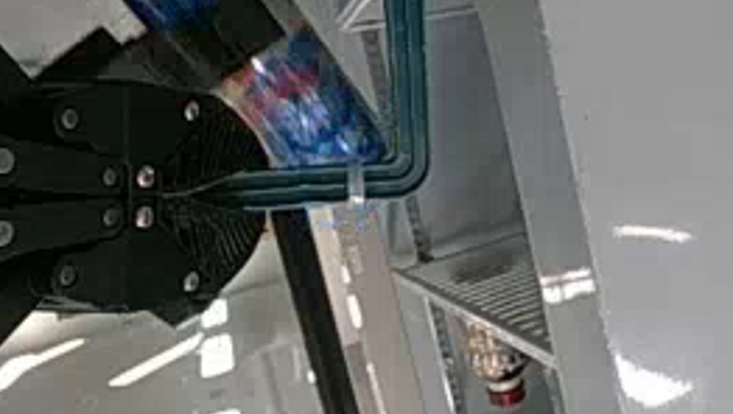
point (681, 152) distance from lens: 21 cm
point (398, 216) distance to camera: 73 cm
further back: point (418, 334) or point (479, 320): Point (418, 334)
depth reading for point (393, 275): 69 cm
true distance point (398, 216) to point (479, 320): 29 cm
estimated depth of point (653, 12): 20 cm
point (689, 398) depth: 22 cm
